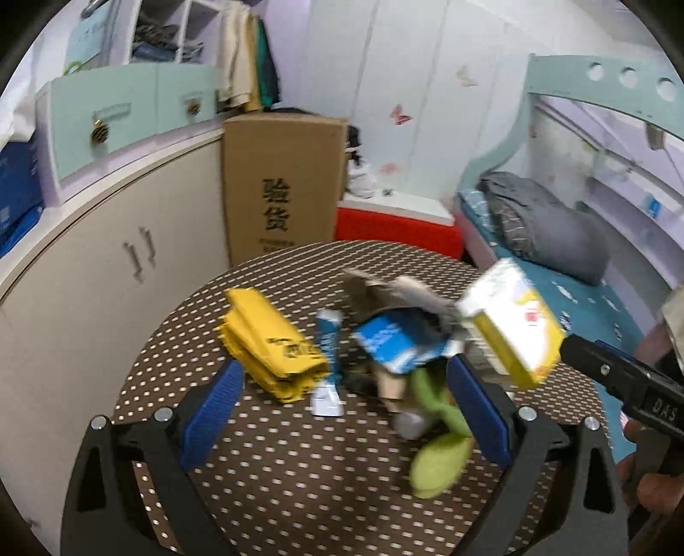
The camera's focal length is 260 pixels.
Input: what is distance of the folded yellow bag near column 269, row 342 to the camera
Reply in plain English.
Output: 17.6 cm, roughly.
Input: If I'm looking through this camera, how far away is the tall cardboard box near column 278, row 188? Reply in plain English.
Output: The tall cardboard box near column 278, row 188 sits about 90.9 cm away.
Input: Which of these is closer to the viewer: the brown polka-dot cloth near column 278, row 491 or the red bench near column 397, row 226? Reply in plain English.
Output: Should be the brown polka-dot cloth.
